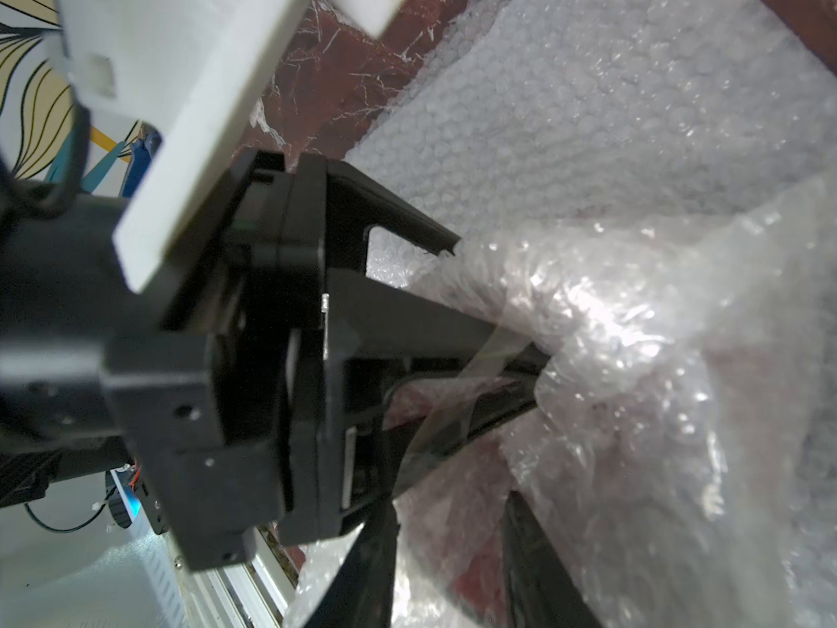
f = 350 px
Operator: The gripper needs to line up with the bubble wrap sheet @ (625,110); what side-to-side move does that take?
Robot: 0.082 metres right
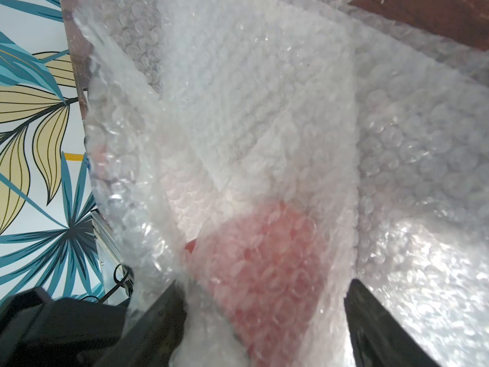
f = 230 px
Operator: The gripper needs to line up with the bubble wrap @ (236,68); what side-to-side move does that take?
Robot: 0.020 metres left
